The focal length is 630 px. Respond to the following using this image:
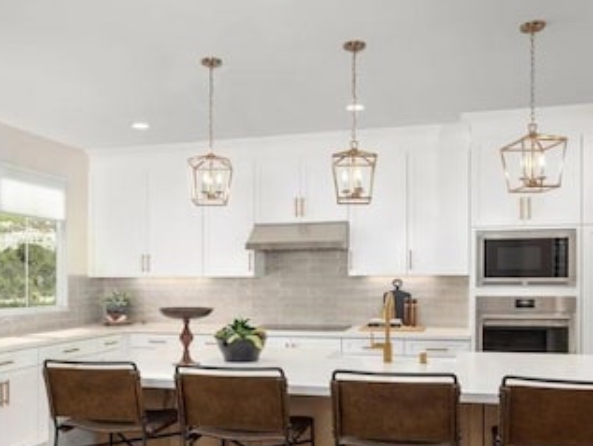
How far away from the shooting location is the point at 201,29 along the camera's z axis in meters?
3.29

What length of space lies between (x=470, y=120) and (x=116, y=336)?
3.55 metres

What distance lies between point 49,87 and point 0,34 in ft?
2.86

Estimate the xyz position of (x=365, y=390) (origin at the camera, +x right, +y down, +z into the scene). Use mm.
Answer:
(264, 638, 2319)

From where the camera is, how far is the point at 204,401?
251cm

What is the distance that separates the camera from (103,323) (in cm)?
617

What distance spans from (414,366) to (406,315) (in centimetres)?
242

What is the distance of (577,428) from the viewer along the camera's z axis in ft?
7.07

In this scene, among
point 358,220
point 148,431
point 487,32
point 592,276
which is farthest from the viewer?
point 358,220

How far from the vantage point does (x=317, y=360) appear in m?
3.34

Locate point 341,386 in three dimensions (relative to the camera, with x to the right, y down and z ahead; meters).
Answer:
(0.17, 0.63, 2.35)

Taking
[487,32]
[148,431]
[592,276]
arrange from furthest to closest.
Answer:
[592,276] > [487,32] > [148,431]

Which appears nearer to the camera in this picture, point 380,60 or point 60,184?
point 380,60

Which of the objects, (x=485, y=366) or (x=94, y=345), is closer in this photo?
(x=485, y=366)

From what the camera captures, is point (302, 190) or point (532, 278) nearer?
point (532, 278)

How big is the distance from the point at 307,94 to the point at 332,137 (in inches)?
47.7

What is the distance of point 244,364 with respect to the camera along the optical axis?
9.98ft

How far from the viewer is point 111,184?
6.25 meters

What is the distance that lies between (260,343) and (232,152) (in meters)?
3.04

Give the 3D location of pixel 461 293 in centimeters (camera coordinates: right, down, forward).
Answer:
(148, 64, 556)

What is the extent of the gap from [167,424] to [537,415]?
1572mm

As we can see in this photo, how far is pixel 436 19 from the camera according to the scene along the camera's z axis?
317 cm

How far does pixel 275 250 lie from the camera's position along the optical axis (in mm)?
5786
